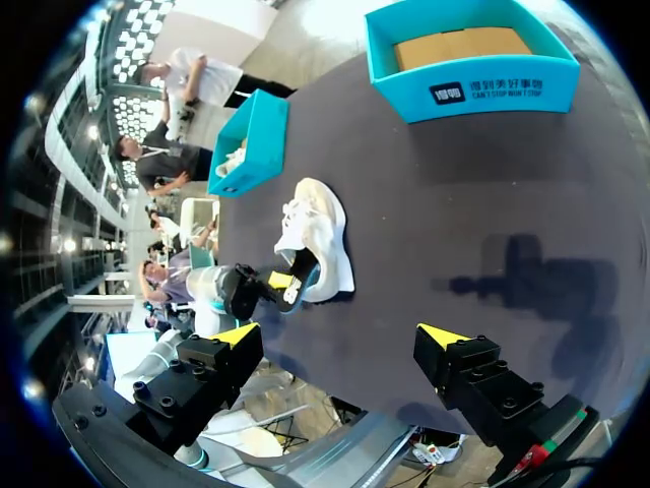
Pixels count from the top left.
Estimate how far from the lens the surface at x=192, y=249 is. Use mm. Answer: 1316 mm
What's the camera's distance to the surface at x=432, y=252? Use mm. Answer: 349 mm
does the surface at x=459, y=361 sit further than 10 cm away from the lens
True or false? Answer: false
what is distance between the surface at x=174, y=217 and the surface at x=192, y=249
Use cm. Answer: 784.3 cm
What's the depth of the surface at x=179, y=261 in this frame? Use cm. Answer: 161.3 cm
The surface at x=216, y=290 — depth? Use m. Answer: 0.438 m
